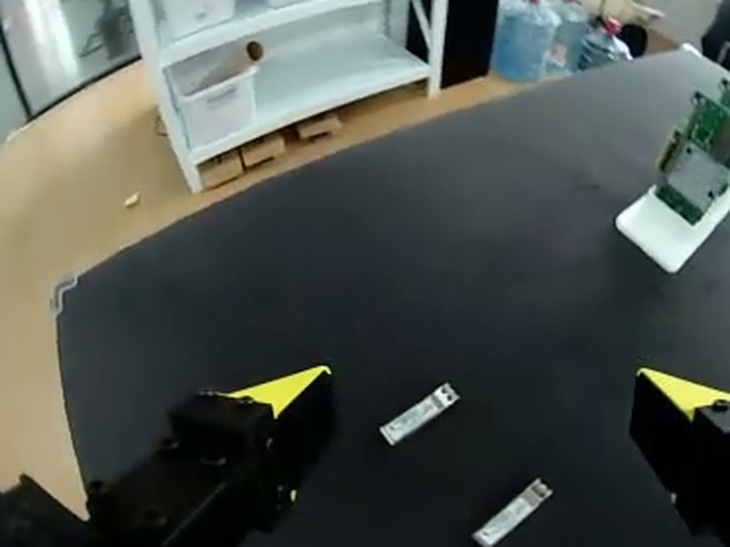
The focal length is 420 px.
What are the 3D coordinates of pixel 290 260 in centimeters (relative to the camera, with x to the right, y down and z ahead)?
(-6.3, -1.0, 34.5)

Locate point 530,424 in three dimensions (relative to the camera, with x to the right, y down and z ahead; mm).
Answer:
(104, 104, 249)

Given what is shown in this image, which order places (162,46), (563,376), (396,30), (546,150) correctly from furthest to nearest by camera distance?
(396,30) → (162,46) → (546,150) → (563,376)

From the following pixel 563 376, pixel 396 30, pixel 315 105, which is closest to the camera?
pixel 563 376

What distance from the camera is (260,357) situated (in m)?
0.296

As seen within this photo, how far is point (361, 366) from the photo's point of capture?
0.288 metres

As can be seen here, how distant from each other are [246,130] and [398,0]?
1006mm

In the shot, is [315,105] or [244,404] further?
[315,105]

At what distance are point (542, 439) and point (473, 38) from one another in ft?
6.251

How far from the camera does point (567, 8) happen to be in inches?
64.86

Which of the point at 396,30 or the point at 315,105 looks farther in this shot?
the point at 396,30

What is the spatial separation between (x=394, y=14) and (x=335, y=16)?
0.313 m

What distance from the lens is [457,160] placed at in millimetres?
406

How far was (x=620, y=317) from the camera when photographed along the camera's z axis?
11.17 inches

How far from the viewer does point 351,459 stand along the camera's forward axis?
9.88 inches

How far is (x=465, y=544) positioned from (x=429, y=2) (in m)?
1.836

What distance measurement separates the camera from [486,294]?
312 millimetres

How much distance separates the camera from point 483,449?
0.801 feet

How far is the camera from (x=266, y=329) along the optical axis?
30.9 centimetres

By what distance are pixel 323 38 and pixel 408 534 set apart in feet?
6.440

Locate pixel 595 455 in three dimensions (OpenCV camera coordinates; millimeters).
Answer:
(143, 128, 227)

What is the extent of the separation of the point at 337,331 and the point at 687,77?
0.749 metres

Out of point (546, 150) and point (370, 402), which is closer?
point (370, 402)
